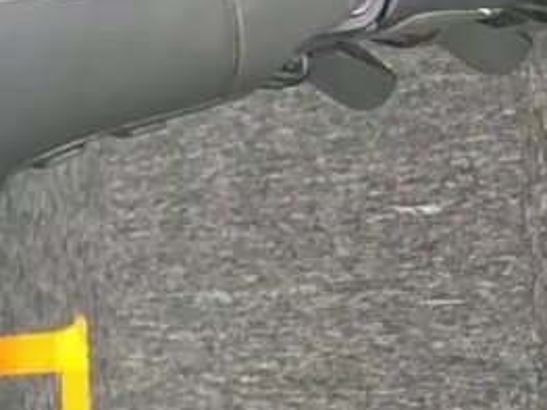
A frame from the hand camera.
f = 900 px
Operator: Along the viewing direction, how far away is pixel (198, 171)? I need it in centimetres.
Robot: 66.9 centimetres
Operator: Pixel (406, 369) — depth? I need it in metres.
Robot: 0.530 metres
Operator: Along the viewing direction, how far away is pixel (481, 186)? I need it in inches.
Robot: 20.3 inches
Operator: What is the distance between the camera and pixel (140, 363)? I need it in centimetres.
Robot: 67.9 centimetres
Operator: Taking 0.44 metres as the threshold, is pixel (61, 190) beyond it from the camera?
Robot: yes
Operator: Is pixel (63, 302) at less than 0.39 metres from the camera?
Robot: no
